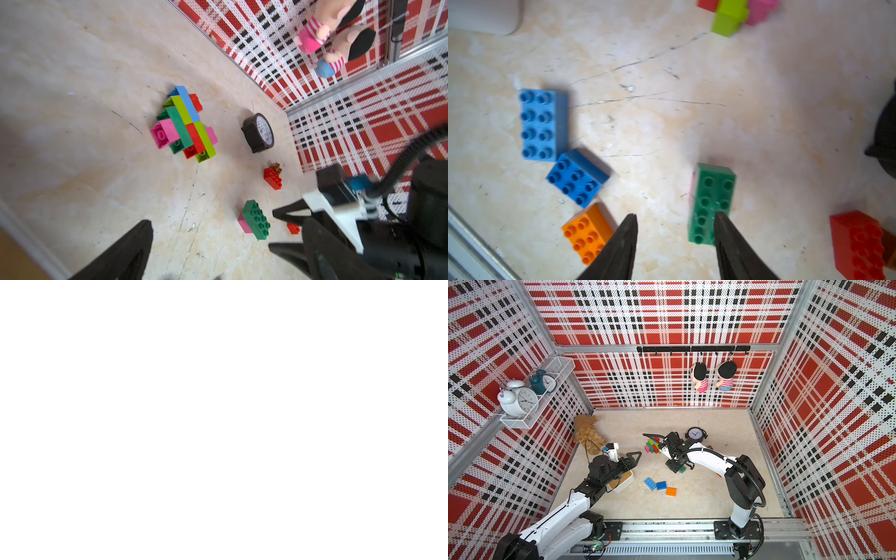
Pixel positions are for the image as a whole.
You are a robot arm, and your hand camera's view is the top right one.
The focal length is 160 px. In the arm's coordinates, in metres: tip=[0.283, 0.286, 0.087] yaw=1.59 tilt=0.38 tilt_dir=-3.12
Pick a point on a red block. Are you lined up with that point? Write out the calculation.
Red block: pixel (858, 245)
Going straight down, the gripper lands at: (673, 181)
Error right in the image ≈ 0.185 m
Error up in the image ≈ -0.054 m
Image right, in the arm's axes = (cos(yaw), sin(yaw)) = (cos(1.59), sin(1.59)) = (-0.019, 1.000)
Image up, in the arm's axes = (-sin(yaw), cos(yaw)) = (-1.000, -0.019)
Move = error right × image right + error up × image up = 0.185 × (-0.019, 1.000) + (-0.054) × (-1.000, -0.019) = (0.050, 0.186) m
Target = tip + move = (0.283, 0.286) + (0.050, 0.186) = (0.333, 0.472) m
Length of the move = √(0.050² + 0.186²) = 0.193 m
Lined up (within 0.02 m)? 0.193 ≥ 0.02, so no
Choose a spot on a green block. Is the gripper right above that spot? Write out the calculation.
Green block: pixel (712, 200)
Going straight down, the gripper lands at: (673, 181)
Error right in the image ≈ 0.032 m
Error up in the image ≈ -0.002 m
Image right, in the arm's axes = (cos(yaw), sin(yaw)) = (cos(1.59), sin(1.59)) = (-0.019, 1.000)
Image up, in the arm's axes = (-sin(yaw), cos(yaw)) = (-1.000, -0.019)
Move = error right × image right + error up × image up = 0.032 × (-0.019, 1.000) + (-0.002) × (-1.000, -0.019) = (0.001, 0.032) m
Target = tip + move = (0.283, 0.286) + (0.001, 0.032) = (0.284, 0.318) m
Length of the move = √(0.001² + 0.032²) = 0.032 m
Lined up (within 0.02 m)? 0.032 ≥ 0.02, so no
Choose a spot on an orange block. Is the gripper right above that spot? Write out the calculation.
Orange block: pixel (586, 237)
Going straight down, the gripper lands at: (673, 181)
Error right in the image ≈ -0.090 m
Error up in the image ≈ -0.050 m
Image right, in the arm's axes = (cos(yaw), sin(yaw)) = (cos(1.59), sin(1.59)) = (-0.019, 1.000)
Image up, in the arm's axes = (-sin(yaw), cos(yaw)) = (-1.000, -0.019)
Move = error right × image right + error up × image up = -0.090 × (-0.019, 1.000) + (-0.050) × (-1.000, -0.019) = (0.052, -0.089) m
Target = tip + move = (0.283, 0.286) + (0.052, -0.089) = (0.335, 0.197) m
Length of the move = √(0.052² + (-0.089)²) = 0.103 m
Lined up (within 0.02 m)? 0.103 ≥ 0.02, so no
